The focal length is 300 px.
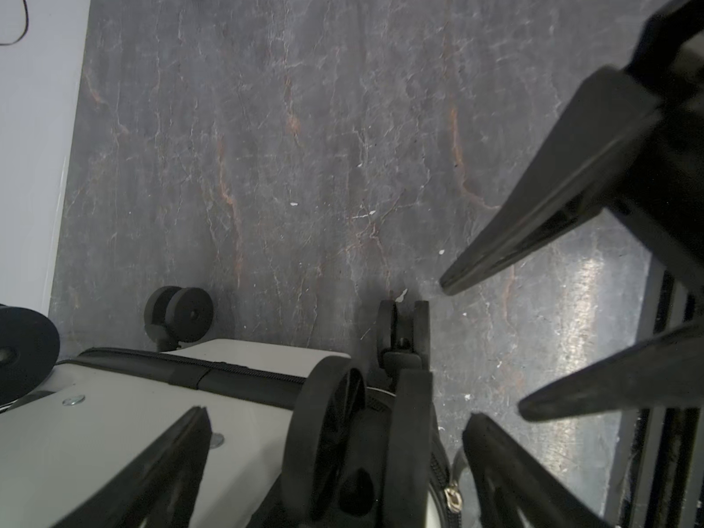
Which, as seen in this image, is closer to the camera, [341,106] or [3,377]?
[3,377]

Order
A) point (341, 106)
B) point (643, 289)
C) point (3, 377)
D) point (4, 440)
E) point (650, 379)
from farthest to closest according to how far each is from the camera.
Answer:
1. point (341, 106)
2. point (643, 289)
3. point (3, 377)
4. point (4, 440)
5. point (650, 379)

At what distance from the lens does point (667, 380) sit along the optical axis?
88 millimetres

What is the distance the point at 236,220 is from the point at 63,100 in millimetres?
325

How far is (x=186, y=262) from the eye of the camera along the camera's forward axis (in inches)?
14.31

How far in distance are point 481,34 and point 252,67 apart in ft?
0.81

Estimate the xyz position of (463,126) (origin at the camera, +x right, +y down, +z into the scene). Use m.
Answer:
(0.106, -0.122, 0.286)

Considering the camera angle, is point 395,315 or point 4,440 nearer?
point 4,440

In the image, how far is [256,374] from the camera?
19.1 centimetres

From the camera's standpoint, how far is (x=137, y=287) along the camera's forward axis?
0.38 meters

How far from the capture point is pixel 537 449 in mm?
267

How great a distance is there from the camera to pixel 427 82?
0.966ft

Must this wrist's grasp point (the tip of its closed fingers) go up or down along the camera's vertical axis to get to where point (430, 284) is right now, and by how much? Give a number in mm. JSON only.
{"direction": "up", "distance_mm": 32}

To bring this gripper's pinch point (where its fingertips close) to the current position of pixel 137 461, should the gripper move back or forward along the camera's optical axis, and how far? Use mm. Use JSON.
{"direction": "back", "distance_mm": 29}

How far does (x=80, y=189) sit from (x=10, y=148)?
0.08 m

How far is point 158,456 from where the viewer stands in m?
0.07

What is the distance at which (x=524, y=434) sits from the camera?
0.885ft

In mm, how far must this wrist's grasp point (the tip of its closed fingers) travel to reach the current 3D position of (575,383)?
82

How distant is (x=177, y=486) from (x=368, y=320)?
0.804 feet

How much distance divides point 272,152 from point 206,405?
0.842ft

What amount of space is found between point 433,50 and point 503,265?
0.26 metres

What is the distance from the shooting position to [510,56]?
10.90 inches

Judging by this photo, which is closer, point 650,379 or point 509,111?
point 650,379

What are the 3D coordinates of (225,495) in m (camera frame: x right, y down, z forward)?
(-0.050, 0.085, 0.114)

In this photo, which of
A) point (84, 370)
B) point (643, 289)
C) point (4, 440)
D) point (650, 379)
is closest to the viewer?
point (650, 379)

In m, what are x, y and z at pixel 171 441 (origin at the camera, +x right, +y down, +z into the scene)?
(-0.046, 0.042, 0.073)

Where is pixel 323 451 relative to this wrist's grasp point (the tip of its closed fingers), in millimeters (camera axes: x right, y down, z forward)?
(-7, 9, 5)
